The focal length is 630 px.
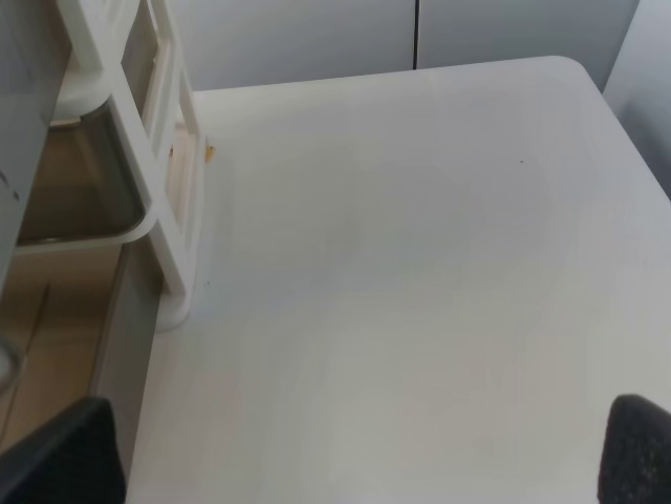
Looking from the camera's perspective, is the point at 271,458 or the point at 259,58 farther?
the point at 259,58

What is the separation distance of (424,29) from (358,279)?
1.243ft

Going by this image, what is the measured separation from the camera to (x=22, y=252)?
38.0cm

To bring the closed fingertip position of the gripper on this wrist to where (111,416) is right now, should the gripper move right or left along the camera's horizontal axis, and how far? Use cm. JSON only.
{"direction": "left", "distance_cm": 4.5}

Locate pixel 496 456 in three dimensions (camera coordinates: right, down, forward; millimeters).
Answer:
(95, 116, 371)

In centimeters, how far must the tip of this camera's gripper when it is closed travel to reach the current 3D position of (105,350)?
24.6

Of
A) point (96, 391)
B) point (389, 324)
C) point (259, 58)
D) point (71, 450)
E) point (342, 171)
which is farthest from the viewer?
point (259, 58)

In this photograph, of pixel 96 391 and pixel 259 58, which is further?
pixel 259 58

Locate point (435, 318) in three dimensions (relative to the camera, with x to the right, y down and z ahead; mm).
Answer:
(71, 43, 440)

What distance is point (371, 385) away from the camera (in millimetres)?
407

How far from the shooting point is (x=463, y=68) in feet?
2.12

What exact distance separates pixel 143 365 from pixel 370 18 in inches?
18.72

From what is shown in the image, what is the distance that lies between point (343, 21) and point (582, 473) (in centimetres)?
53.0

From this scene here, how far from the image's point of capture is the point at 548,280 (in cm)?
45.6

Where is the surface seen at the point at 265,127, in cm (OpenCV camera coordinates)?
(-6.4, -12.2, 59.9)

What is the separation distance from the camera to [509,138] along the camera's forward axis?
22.35 inches

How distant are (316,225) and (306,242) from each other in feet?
0.06

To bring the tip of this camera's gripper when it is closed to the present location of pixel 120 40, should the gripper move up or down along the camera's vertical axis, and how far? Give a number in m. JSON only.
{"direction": "up", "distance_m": 0.152}

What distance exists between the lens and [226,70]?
73.7 centimetres

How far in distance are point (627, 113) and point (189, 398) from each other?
2.136 feet

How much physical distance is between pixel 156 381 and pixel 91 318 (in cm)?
7.5

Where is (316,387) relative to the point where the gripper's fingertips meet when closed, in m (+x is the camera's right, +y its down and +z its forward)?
(-0.016, 0.054, 0.288)

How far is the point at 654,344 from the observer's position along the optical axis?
0.41 m

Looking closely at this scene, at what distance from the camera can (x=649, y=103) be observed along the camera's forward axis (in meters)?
0.74

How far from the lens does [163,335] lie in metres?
0.44

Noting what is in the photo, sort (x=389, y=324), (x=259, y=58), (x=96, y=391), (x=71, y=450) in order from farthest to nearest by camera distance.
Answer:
(x=259, y=58)
(x=389, y=324)
(x=96, y=391)
(x=71, y=450)
